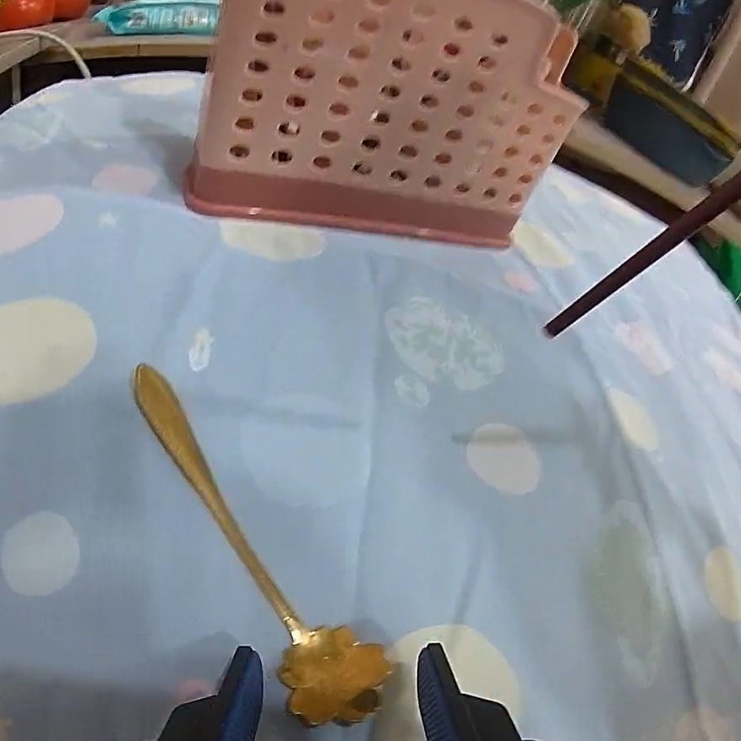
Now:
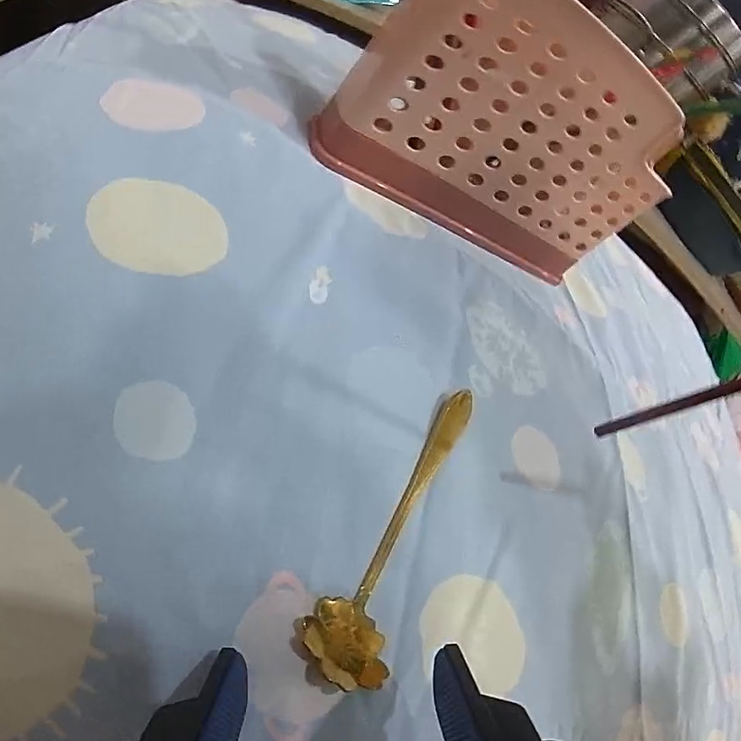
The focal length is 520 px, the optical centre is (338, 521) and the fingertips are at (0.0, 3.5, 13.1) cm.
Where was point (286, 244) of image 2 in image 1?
[159, 318]
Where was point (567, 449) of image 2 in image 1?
[544, 433]
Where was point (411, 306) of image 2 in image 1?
[315, 334]
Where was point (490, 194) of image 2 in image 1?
[385, 179]
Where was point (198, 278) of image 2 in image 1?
[70, 388]
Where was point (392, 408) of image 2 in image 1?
[300, 461]
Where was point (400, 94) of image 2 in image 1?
[240, 113]
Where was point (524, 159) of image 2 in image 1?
[402, 127]
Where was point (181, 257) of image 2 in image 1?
[51, 372]
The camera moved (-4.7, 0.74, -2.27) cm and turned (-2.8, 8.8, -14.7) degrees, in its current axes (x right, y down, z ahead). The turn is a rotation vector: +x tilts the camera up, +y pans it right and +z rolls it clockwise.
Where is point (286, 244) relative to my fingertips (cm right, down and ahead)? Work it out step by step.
Same point in image 1: (159, 318)
Lens distortion: large, but it mostly cancels out here
Corrected for the turn = (159, 318) rotated by (2.8, -8.8, 14.7) degrees = (127, 222)
Disparity in x = 127 - 286 = -159 px
Pixels from centre = 127 - 338 = -211 px
Depth = (focal length * move right - pixels from centre * move ahead) / disparity = (520 * (-4.7) - (-211) * (-2.27)) / (-159) = (-2444 - 478.97) / (-159) = -2922.97 / (-159) = 18.4 cm
Right of the camera ~ -2.1 cm
Down from the camera ~ -10.9 cm
Offset = (right, down, depth) - fingertips = (-2.1, -10.9, 18.4) - (0.0, 3.5, 13.1) = (-2.1, -14.4, 5.3) cm
Between the fingers? no
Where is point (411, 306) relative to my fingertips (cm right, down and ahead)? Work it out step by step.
Same point in image 1: (315, 334)
Lens distortion: large, but it mostly cancels out here
Corrected for the turn = (315, 334) rotated by (2.8, -8.8, 14.7) degrees = (287, 293)
Disparity in x = 287 - 411 = -124 px
Pixels from centre = 287 - 338 = -51 px
Depth = (focal length * move right - pixels from centre * move ahead) / disparity = (520 * (-4.7) - (-51) * (-2.27)) / (-124) = (-2444 - 115.77) / (-124) = -2559.77 / (-124) = 20.6 cm
Right of the camera ~ 3.1 cm
Down from the camera ~ -9.1 cm
Offset = (right, down, depth) - fingertips = (3.1, -9.1, 20.6) - (0.0, 3.5, 13.1) = (3.1, -12.6, 7.5) cm
Between the fingers? no
